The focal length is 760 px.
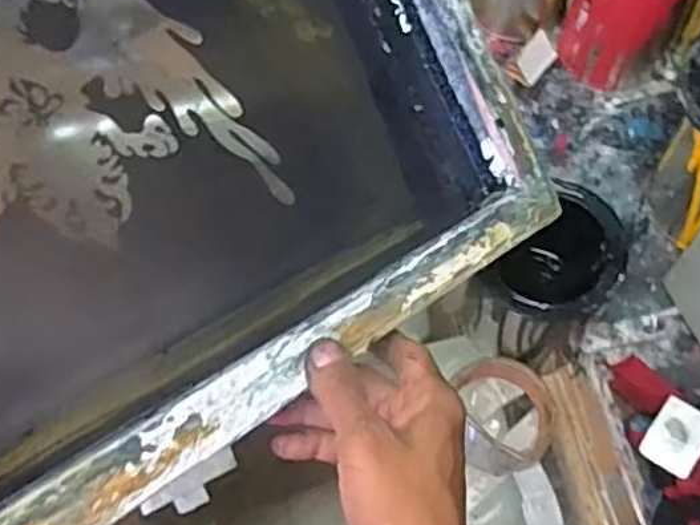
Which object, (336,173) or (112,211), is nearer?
(112,211)

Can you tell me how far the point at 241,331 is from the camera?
15.82 inches

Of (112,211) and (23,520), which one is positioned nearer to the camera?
(23,520)

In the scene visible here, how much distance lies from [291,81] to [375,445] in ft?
0.72

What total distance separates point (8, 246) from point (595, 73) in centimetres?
56.5

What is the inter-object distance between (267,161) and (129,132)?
0.07 meters

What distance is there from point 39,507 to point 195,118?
0.20m

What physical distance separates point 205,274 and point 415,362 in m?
0.12

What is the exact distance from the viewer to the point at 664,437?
580mm

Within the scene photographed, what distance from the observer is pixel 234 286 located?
1.342ft

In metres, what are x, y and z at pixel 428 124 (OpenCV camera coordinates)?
(0.050, -0.087, 0.480)

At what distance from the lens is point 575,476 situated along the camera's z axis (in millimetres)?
598

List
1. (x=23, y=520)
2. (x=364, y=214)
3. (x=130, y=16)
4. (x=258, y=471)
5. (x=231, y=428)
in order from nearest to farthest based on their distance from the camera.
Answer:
1. (x=23, y=520)
2. (x=231, y=428)
3. (x=130, y=16)
4. (x=364, y=214)
5. (x=258, y=471)

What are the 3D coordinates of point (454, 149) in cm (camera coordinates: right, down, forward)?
(6.7, -7.2, 48.4)

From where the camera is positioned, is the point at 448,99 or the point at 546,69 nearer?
the point at 448,99

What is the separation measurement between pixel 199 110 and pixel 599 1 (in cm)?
41.9

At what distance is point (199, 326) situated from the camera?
1.298ft

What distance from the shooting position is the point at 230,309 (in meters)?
0.41

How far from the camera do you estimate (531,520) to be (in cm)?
58.3

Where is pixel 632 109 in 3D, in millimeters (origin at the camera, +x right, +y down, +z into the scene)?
(277, -150, 729)

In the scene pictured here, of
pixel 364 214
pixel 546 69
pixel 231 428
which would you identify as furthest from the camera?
pixel 546 69

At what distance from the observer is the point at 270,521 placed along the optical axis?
604 millimetres

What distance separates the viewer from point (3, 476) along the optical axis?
0.34 meters
